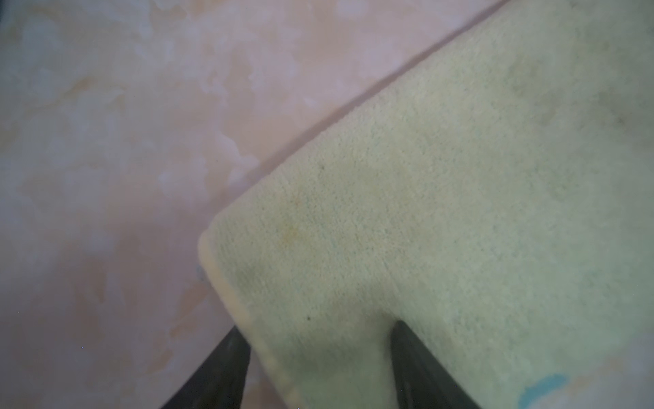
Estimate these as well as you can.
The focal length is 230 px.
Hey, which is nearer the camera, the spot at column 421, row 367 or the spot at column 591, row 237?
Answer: spot at column 421, row 367
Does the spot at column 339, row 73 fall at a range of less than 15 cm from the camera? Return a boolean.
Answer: true
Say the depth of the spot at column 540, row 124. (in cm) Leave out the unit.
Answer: 9.7
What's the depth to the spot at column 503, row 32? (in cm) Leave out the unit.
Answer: 10.1
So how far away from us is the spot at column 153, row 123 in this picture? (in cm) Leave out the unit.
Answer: 12.3
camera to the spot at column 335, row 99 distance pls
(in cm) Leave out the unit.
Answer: 11.6
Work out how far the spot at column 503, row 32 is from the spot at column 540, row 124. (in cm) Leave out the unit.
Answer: 4.2
